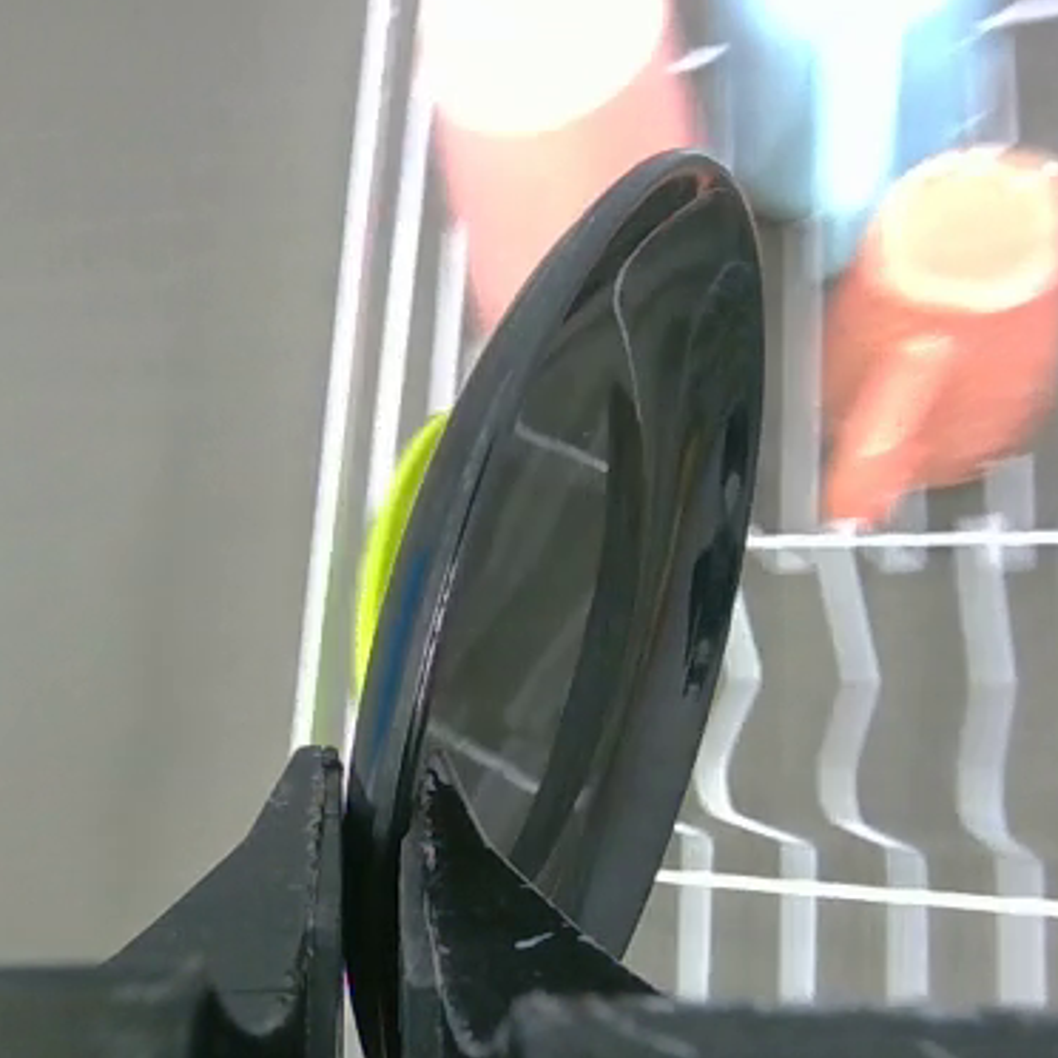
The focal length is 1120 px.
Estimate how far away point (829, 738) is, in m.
0.358
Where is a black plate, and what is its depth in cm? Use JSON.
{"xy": [604, 672], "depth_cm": 20.5}
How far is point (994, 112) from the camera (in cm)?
38.8
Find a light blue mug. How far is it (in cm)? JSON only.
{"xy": [857, 63], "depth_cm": 30.3}
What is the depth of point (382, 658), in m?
0.112
